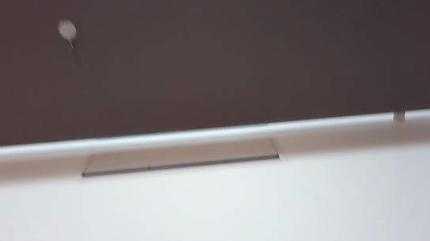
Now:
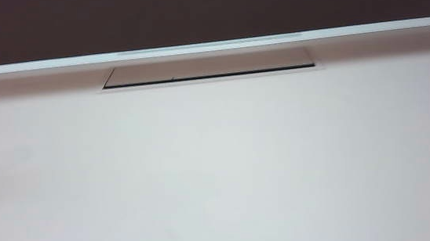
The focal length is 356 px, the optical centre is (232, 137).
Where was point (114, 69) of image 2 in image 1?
[90, 157]
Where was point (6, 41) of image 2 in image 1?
out of view
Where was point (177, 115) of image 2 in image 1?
[152, 206]
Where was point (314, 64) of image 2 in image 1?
[278, 156]
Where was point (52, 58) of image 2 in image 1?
[32, 143]
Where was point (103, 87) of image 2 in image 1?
[82, 174]
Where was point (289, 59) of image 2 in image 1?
[257, 151]
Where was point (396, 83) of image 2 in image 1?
[350, 178]
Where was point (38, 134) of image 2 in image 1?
[14, 225]
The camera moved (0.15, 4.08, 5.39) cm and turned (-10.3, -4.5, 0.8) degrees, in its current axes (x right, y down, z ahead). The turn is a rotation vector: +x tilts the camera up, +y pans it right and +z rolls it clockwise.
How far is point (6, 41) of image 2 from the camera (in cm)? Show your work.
Same point in image 1: out of view, so can't triangulate
Depth: about 68.6 cm
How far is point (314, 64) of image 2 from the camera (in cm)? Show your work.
Same point in image 1: (278, 156)
Lens distortion: small
With the camera's turn undone = (278, 156) rotated by (10.3, 4.5, -0.8) degrees = (307, 91)
Parallax in y = 91 - 64 = 27 px
Pixels from centre = 91 - 137 = -46 px
Depth = (focal length * move down - pixels from centre * move ahead) / parallax = (356 * 4.08 - (-46) * 5.39) / 27 = (1452.48 - (-247.94)) / 27 = 1700.42 / 27 = 63.0 cm
